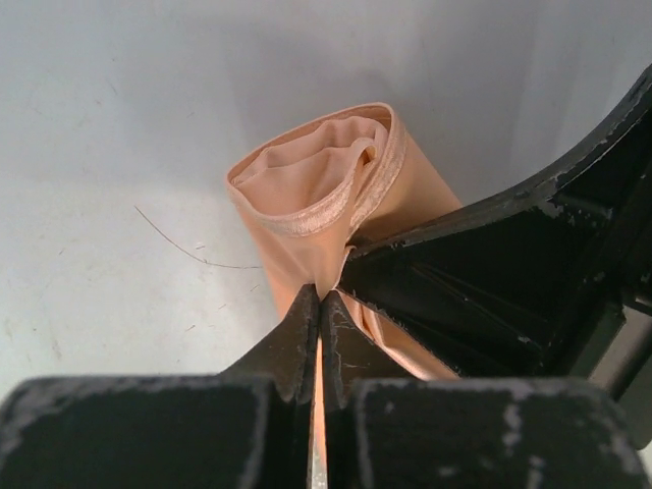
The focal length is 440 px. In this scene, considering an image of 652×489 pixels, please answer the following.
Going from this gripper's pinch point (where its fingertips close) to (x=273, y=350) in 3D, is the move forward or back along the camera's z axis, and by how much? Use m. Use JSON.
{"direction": "back", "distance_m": 0.060}

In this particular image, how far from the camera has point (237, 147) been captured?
0.554 ft

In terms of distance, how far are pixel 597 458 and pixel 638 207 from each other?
0.091 metres

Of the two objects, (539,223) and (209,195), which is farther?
(209,195)

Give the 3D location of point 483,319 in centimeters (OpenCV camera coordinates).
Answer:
(4.9, 2.3, 13.5)

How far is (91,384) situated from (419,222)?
0.145 meters

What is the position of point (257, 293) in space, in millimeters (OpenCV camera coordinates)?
(-30, 22, 192)

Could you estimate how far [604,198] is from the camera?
4.17 inches

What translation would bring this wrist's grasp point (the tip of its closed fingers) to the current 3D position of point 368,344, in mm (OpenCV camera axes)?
(10, 3, -56)

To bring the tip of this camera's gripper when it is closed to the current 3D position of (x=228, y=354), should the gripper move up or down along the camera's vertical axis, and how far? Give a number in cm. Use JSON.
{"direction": "down", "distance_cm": 3.2}

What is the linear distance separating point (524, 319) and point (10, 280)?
197 millimetres

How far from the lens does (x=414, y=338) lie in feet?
0.503

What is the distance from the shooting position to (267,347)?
0.091m

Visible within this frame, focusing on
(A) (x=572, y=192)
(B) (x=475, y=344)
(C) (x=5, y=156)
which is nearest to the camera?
(A) (x=572, y=192)

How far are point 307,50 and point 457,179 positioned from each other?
7.8cm

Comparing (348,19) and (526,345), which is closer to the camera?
(526,345)

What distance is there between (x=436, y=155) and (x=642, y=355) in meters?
0.102

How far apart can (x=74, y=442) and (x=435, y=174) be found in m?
0.155

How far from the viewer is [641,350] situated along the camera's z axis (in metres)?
0.099

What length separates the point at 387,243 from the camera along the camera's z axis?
0.155 metres

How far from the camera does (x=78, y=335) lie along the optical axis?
19.2 cm

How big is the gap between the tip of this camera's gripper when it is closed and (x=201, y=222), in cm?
6.4

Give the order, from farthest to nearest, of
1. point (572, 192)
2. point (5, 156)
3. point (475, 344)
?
1. point (5, 156)
2. point (475, 344)
3. point (572, 192)

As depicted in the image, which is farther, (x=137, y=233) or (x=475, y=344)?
(x=137, y=233)

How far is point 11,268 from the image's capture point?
0.179 metres

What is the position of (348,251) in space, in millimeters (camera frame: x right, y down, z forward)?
(9, 2, 164)

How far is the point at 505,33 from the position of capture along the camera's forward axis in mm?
161
